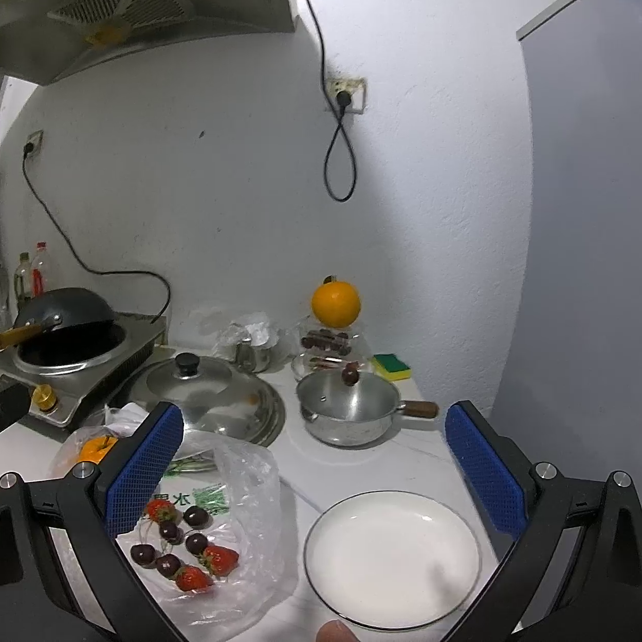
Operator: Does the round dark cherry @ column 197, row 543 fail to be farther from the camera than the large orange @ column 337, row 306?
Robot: yes
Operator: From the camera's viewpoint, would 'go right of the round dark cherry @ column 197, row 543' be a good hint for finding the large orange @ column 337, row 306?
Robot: yes
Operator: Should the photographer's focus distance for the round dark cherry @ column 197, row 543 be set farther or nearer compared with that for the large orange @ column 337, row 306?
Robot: nearer
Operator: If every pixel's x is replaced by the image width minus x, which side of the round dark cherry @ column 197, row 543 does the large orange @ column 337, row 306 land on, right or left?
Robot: left
